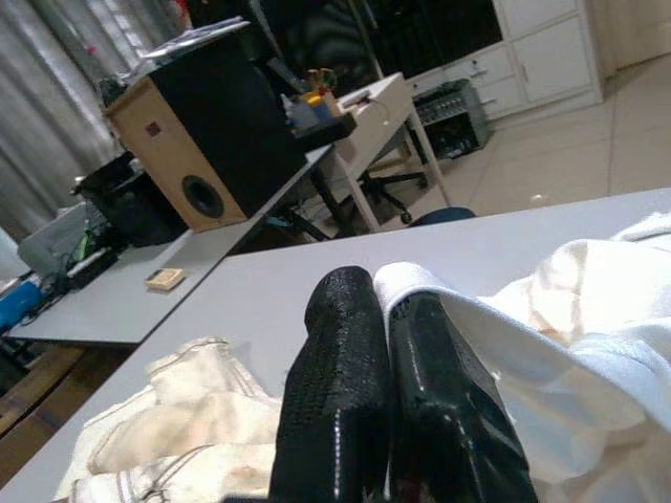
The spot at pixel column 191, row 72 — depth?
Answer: 866 mm
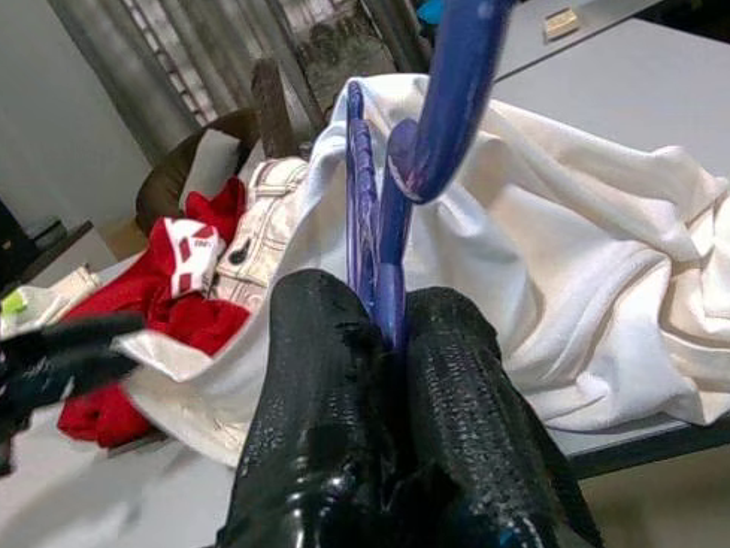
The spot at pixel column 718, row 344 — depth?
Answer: 251 mm
